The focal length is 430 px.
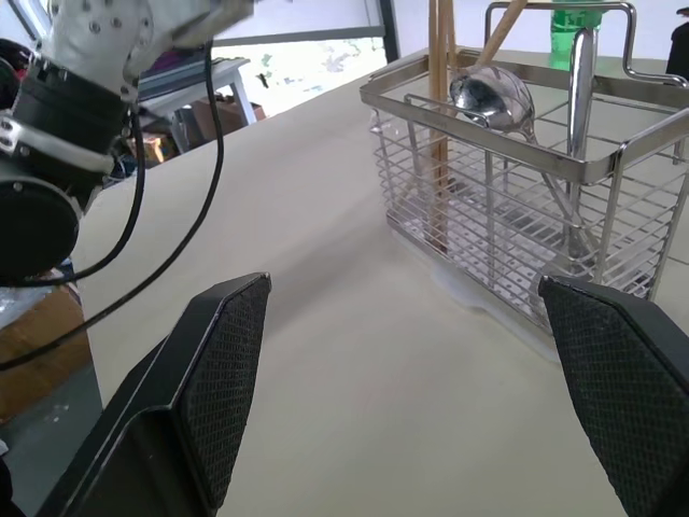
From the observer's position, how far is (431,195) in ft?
1.08

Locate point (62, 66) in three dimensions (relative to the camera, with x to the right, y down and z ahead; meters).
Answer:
(-0.154, -0.108, 0.234)

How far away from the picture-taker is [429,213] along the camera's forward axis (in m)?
0.35

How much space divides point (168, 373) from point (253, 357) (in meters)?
0.03

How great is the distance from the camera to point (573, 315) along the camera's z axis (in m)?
0.09

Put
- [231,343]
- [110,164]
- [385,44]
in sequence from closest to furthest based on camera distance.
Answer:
[231,343] < [110,164] < [385,44]

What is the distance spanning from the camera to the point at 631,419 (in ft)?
0.22

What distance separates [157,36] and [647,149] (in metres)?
0.26

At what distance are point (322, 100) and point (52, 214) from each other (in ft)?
1.97

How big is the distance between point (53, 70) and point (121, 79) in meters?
0.03

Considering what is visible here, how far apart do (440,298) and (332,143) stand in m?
0.36

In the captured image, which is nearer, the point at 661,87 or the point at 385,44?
the point at 661,87

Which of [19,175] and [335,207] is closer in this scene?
[19,175]

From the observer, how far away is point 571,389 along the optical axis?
0.09m

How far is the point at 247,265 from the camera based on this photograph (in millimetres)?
418

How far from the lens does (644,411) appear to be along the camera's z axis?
6.5 cm

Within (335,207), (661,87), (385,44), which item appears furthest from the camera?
(385,44)

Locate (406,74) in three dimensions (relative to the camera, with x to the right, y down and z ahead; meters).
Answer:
(0.053, -0.144, 0.329)

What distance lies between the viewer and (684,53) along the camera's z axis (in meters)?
0.43

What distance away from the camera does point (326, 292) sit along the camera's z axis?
1.190 feet

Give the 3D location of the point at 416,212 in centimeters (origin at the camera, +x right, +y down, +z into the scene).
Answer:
(7.0, -4.1, 38.3)

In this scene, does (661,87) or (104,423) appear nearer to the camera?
(104,423)

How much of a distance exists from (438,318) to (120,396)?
0.27 metres
